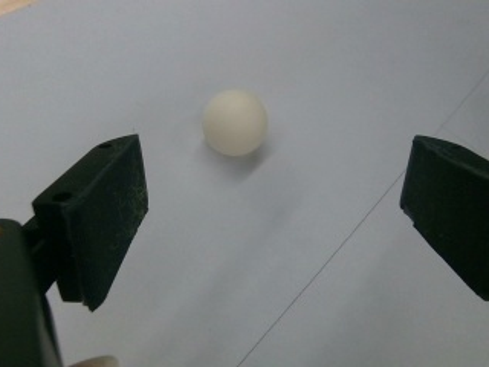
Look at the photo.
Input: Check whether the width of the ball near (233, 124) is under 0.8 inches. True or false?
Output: False
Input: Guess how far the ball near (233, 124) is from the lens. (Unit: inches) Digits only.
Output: 7
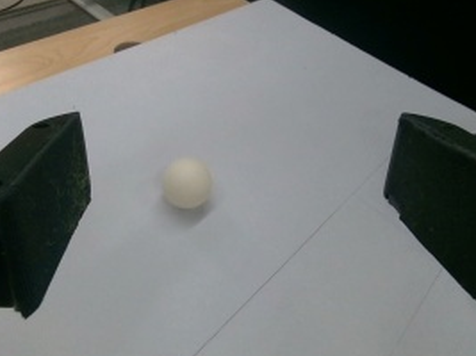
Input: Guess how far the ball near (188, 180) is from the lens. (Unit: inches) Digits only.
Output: 12
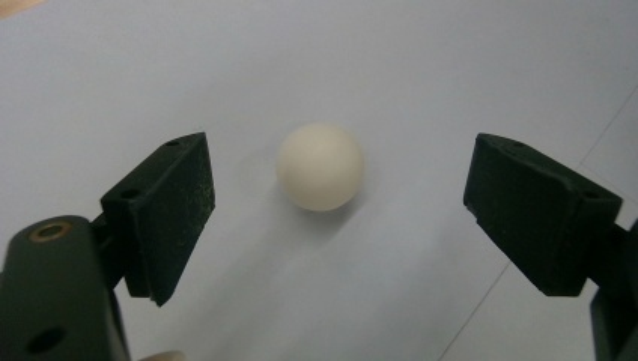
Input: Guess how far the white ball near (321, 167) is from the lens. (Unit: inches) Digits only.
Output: 5
